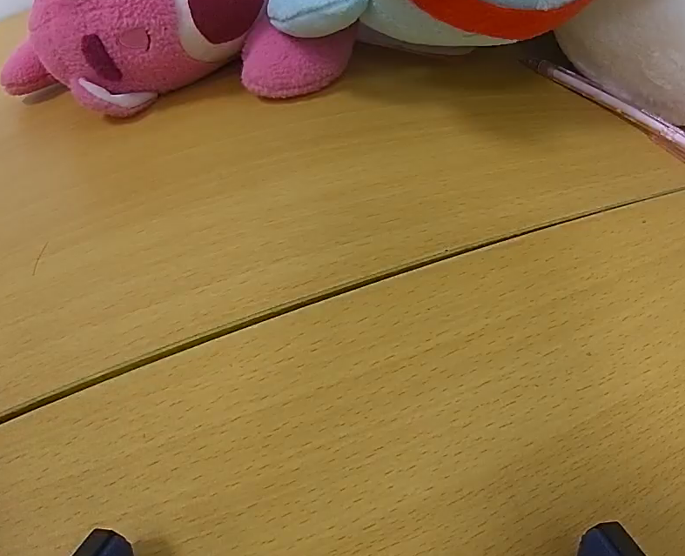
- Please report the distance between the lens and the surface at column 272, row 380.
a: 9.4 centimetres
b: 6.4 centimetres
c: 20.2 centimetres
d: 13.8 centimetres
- d: 13.8 centimetres
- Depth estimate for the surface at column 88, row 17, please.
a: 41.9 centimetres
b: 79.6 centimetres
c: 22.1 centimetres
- c: 22.1 centimetres
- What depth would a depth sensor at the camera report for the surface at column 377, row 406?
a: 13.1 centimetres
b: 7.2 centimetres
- a: 13.1 centimetres
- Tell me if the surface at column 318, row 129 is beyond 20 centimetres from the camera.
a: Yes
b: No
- a: Yes
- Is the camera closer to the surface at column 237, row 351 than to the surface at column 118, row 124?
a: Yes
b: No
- a: Yes
